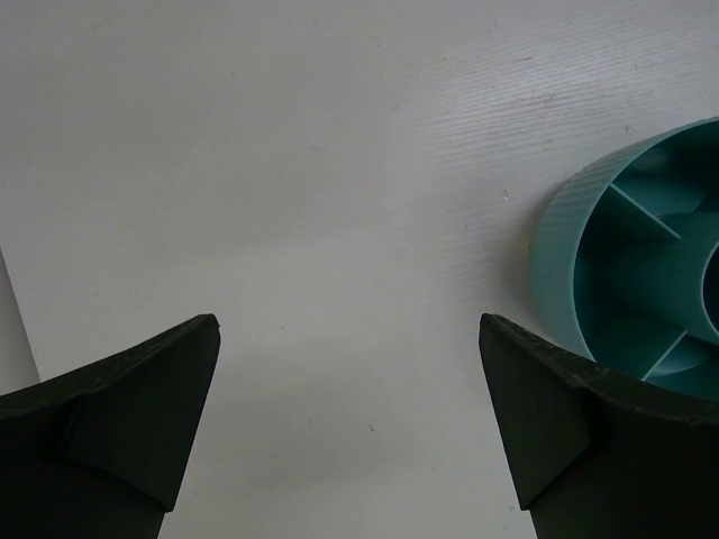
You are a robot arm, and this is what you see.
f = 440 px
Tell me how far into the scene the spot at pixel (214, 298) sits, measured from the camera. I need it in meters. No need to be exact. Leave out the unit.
0.32
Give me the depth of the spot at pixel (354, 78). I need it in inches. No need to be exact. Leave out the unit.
12
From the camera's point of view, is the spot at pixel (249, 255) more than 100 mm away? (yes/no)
yes
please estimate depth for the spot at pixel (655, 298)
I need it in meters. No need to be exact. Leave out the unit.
0.21
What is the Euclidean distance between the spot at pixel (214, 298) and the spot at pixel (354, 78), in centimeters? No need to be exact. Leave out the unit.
18
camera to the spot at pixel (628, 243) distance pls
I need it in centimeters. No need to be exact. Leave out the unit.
24
